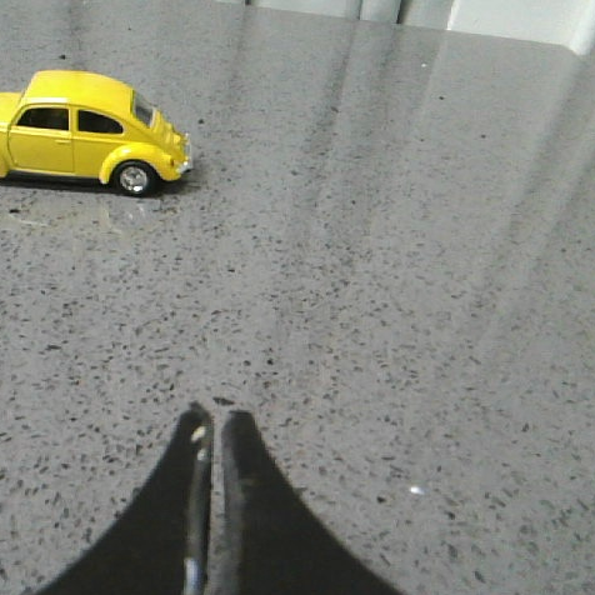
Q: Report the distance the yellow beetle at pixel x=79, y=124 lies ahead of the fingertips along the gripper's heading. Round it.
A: 0.16 meters from the fingertips.
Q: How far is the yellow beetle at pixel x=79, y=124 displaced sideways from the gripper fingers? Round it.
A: Should be 0.05 meters left.
